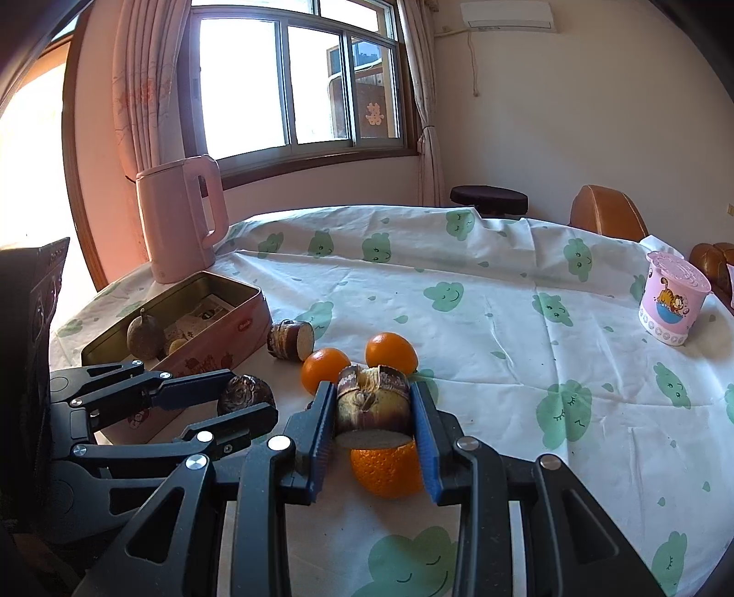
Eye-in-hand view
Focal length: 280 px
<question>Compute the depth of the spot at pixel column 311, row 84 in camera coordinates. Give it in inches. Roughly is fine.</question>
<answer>49in.</answer>
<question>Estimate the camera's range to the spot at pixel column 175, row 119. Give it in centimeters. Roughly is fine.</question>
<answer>72cm.</answer>
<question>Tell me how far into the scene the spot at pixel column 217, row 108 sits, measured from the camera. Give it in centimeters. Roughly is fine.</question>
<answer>90cm.</answer>
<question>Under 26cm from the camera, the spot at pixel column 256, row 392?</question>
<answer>Yes.</answer>
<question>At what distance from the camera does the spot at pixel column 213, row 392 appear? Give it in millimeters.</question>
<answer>147mm.</answer>
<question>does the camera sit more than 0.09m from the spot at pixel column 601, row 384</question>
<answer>Yes.</answer>
